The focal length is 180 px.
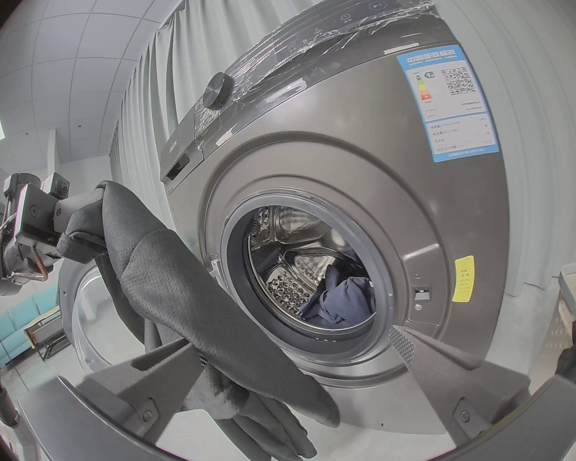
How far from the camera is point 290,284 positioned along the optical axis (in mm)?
633

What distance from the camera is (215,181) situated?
30.5 centimetres

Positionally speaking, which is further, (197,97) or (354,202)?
(197,97)

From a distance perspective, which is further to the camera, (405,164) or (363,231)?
(363,231)

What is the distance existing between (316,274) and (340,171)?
47.8 cm

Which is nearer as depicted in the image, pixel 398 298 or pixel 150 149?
pixel 398 298

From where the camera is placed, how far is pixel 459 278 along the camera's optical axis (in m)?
0.134

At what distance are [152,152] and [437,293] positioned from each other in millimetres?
1798

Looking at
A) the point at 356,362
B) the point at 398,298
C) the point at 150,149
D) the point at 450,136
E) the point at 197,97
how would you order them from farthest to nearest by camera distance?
the point at 150,149 → the point at 197,97 → the point at 356,362 → the point at 398,298 → the point at 450,136

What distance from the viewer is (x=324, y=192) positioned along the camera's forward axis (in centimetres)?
20.6

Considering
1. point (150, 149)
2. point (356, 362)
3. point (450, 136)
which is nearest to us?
point (450, 136)

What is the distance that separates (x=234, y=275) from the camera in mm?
370

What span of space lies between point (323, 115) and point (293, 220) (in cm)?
45.1

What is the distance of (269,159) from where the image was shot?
0.766 ft

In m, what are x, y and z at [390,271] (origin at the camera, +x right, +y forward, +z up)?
(0.115, 0.182, -0.046)

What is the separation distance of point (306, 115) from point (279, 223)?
19.33 inches

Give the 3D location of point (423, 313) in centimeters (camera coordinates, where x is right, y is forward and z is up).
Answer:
(16.0, 16.7, -9.9)

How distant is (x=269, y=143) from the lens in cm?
22.3

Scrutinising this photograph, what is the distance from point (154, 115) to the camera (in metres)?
1.127

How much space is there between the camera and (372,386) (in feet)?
0.767

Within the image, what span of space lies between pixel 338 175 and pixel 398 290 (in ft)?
0.490

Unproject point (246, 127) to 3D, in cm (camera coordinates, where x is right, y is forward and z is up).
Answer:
(-5.8, 22.5, 13.9)

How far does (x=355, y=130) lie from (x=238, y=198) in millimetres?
201
